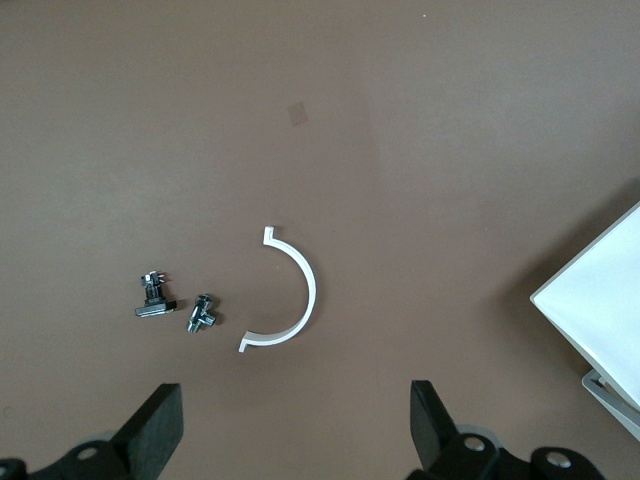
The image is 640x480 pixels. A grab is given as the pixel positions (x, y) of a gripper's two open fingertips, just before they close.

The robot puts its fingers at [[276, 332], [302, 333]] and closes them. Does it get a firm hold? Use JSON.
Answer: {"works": false, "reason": "slips"}

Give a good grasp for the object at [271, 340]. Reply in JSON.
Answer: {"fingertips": [[300, 303], [321, 308]]}

